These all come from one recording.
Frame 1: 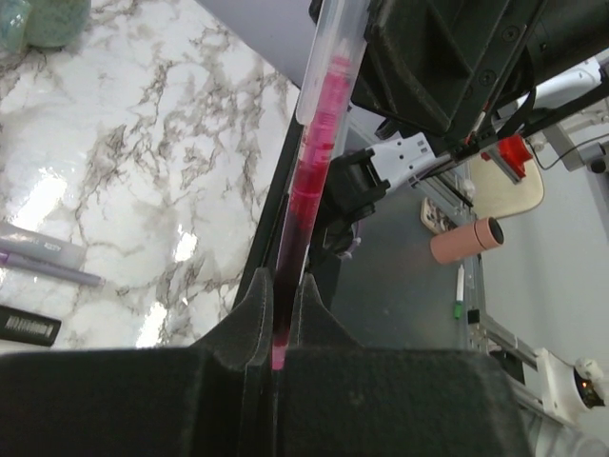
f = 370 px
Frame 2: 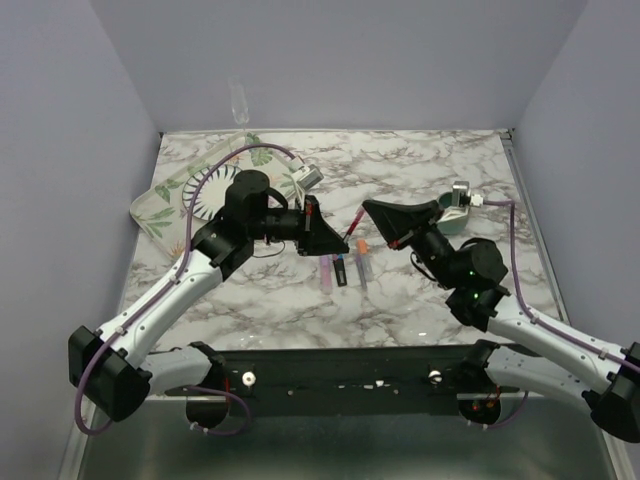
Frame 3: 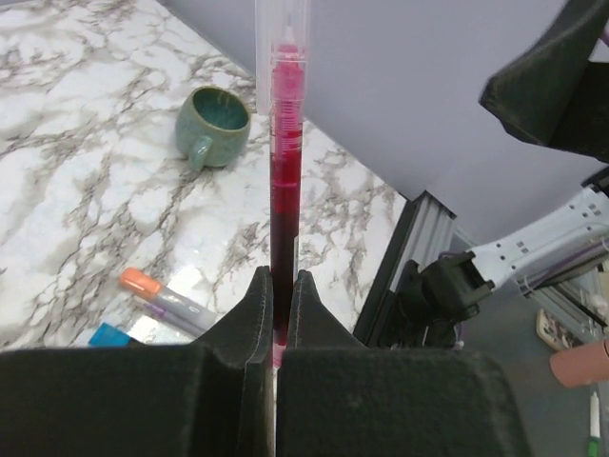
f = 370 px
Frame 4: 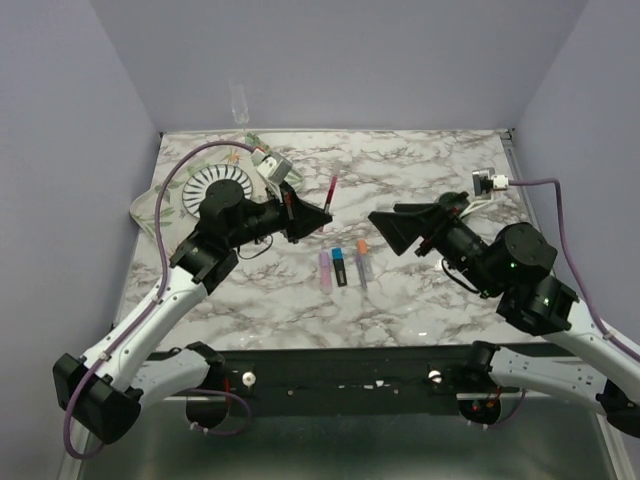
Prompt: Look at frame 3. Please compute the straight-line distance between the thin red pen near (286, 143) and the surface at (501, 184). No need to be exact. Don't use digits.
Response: Twenty-nine inches.

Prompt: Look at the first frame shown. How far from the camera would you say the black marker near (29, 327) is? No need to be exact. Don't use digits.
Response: Twelve inches.

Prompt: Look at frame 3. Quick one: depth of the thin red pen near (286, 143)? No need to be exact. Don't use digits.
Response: Four inches.

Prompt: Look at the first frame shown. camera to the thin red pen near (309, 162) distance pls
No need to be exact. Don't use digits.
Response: Four inches.

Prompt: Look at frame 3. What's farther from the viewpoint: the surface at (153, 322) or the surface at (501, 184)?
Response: The surface at (501, 184).

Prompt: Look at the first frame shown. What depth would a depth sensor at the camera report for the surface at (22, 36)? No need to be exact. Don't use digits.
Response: Fourteen inches.

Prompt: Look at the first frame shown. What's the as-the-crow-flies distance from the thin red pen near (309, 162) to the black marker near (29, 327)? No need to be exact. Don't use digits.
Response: Thirteen inches.

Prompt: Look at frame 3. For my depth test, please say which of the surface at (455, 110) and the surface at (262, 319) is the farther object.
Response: The surface at (455, 110).

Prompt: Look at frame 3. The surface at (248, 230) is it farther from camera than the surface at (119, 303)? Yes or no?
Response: Yes.

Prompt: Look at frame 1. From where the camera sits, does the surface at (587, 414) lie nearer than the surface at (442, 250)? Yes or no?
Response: No.

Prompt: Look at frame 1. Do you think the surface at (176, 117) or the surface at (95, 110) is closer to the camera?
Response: The surface at (95, 110).

